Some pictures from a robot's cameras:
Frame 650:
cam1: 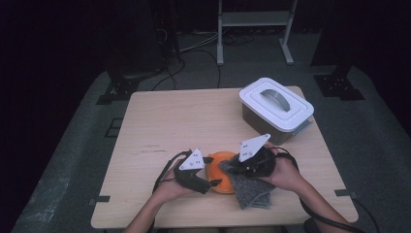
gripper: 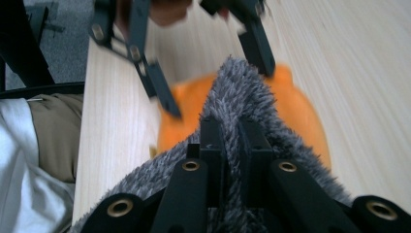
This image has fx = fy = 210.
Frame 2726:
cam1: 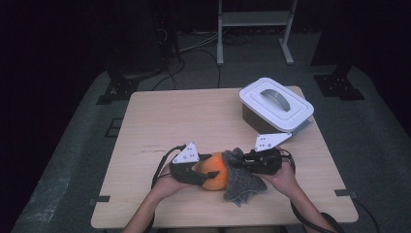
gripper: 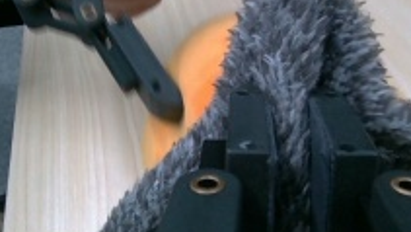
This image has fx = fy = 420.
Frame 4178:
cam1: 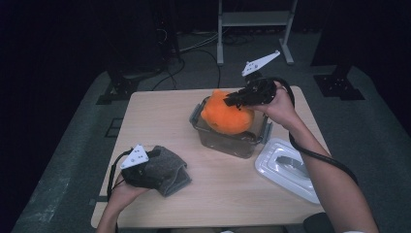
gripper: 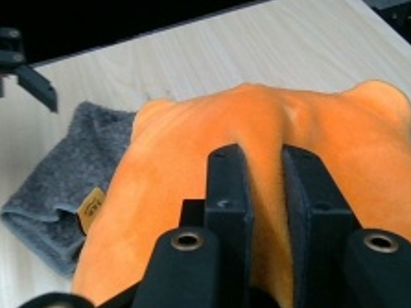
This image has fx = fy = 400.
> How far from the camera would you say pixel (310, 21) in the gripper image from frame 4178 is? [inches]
around 21.7 in
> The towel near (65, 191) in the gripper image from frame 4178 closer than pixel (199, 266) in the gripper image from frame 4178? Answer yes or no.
no
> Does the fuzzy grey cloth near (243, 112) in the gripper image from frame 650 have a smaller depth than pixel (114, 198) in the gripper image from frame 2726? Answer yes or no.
yes
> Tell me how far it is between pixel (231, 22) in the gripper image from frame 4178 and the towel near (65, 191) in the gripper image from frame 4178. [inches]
around 13.4 in
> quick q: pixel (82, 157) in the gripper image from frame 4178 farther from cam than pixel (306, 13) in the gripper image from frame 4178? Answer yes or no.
no
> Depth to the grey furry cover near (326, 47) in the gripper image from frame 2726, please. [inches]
around 4.4 in
